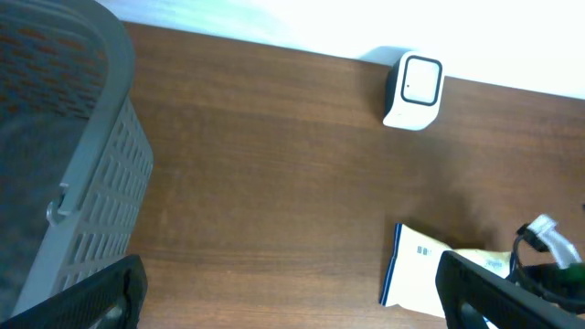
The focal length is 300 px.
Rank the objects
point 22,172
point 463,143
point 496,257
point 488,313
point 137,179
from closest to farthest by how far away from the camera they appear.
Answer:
point 488,313, point 137,179, point 22,172, point 496,257, point 463,143

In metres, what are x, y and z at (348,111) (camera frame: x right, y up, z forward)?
(0.107, 0.107, 0.586)

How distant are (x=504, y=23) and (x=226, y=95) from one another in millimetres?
505

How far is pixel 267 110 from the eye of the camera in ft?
1.828

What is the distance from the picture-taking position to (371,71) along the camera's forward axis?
0.619 metres

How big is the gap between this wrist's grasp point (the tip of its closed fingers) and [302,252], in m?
0.421

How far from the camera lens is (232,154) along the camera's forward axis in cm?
52.3

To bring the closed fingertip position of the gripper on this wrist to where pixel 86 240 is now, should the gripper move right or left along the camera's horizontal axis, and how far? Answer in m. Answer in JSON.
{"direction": "left", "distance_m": 0.193}

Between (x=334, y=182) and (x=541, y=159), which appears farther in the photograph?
(x=541, y=159)

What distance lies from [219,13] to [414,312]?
0.631 metres

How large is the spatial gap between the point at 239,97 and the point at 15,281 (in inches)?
16.80

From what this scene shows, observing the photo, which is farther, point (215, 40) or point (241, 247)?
point (215, 40)

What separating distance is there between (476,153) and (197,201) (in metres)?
0.559

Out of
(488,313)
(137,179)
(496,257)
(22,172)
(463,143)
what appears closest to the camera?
(488,313)

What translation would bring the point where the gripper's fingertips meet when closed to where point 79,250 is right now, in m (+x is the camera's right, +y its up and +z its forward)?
(-0.192, -0.043, 0.169)

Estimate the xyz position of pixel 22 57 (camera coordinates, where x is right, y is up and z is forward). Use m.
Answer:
(-0.301, 0.120, 0.325)

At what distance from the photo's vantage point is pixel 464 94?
647 millimetres

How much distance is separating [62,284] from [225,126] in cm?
34.9

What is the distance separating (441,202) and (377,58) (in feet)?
1.046

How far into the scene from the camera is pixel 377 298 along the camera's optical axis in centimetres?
50.3

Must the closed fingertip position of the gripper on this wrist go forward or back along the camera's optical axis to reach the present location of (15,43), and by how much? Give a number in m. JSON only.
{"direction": "forward", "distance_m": 0.207}

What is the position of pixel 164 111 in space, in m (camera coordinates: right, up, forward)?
(-0.229, 0.095, 0.523)

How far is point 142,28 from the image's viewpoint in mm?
557

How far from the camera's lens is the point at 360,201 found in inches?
21.36

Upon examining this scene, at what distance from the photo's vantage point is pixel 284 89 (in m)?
0.574

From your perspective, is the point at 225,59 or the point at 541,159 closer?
the point at 225,59

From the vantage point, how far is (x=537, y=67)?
0.608m
